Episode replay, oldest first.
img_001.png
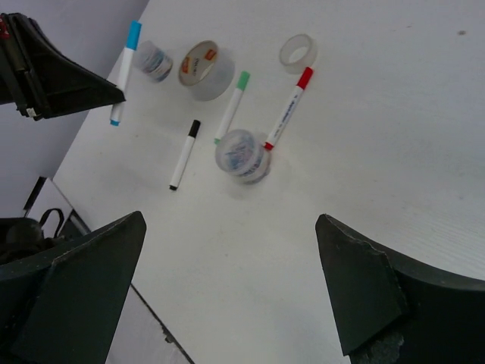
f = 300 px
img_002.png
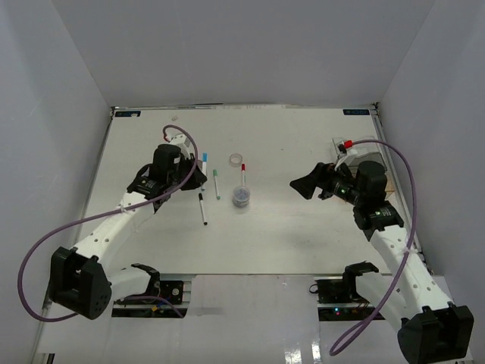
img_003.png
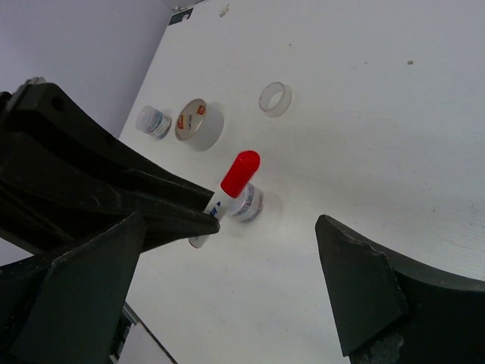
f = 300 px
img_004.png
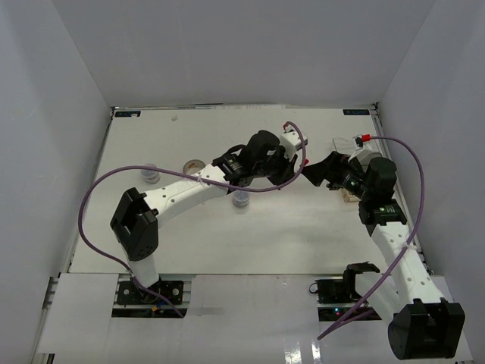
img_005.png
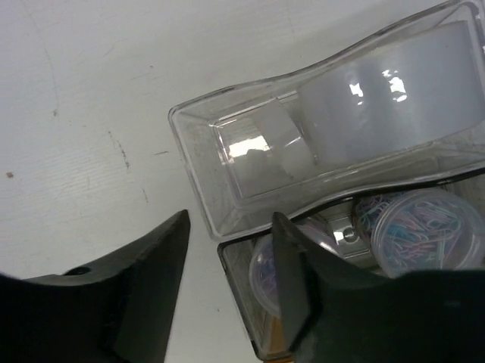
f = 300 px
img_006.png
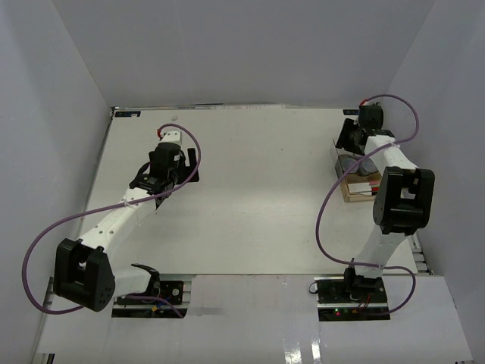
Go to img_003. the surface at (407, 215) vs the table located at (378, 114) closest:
the surface at (407, 215)
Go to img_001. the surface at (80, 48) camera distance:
71.9 cm
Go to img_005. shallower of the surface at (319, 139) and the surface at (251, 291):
the surface at (319, 139)
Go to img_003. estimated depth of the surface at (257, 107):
49.8 cm
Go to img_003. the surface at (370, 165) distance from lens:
34.2 cm
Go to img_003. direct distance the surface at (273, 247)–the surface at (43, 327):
33.4 cm
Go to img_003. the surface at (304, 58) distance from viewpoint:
46.1 cm
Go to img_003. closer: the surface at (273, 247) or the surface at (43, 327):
the surface at (43, 327)
